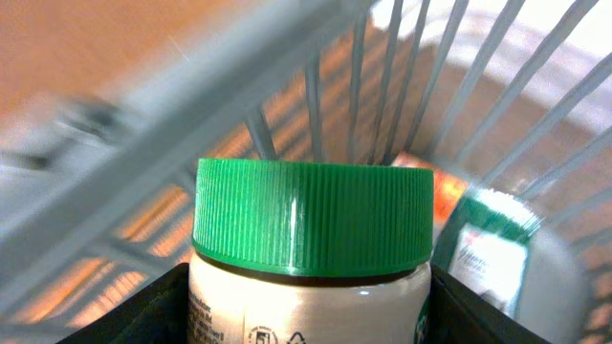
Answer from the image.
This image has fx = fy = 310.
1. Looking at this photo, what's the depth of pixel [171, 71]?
9.6 cm
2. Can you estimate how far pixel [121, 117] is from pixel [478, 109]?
27.7 cm
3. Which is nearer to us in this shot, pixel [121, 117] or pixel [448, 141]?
pixel [121, 117]
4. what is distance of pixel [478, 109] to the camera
27.2 cm
